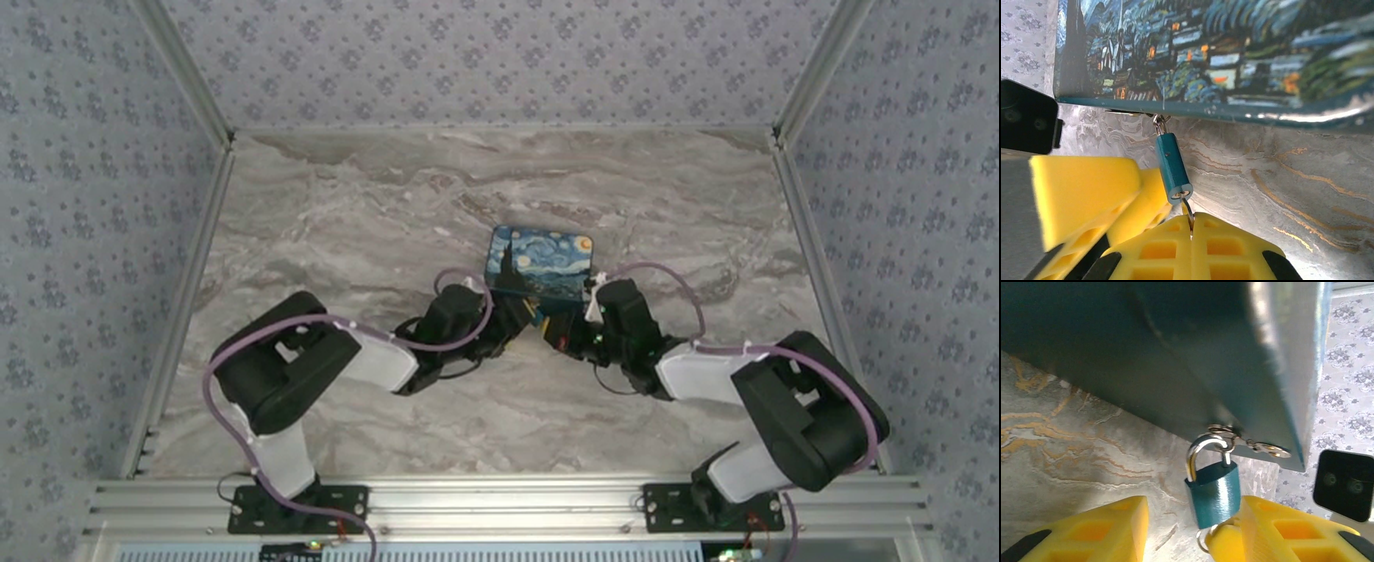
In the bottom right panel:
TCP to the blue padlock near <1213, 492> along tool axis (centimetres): 0.7
